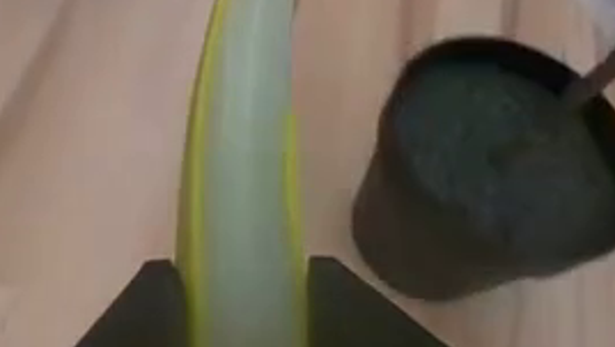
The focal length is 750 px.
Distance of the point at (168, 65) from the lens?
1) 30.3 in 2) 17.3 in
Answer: 2)
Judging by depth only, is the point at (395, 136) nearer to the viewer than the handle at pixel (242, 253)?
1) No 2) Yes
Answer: 1)
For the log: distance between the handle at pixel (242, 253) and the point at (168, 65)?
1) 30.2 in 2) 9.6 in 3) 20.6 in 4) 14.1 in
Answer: 4)
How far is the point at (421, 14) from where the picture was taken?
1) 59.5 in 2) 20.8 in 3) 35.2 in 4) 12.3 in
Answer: 2)
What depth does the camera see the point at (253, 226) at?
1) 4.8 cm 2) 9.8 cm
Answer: 2)
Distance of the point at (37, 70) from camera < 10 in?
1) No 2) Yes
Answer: 1)
